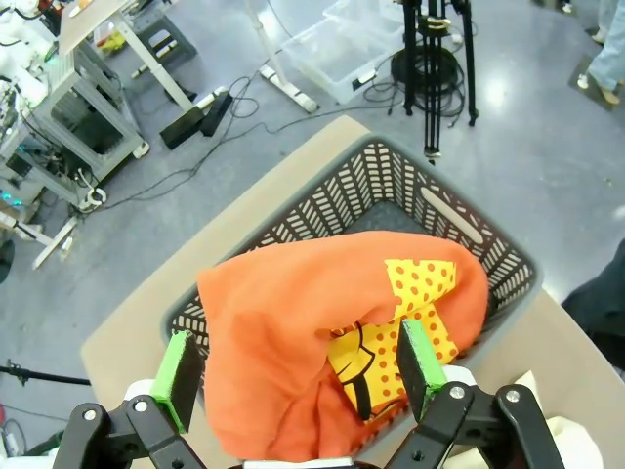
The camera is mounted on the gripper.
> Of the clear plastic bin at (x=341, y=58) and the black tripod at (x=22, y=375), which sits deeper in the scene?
clear plastic bin
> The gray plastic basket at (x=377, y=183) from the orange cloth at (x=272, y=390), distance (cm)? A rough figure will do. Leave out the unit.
27
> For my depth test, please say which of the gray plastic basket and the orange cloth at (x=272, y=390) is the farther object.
gray plastic basket
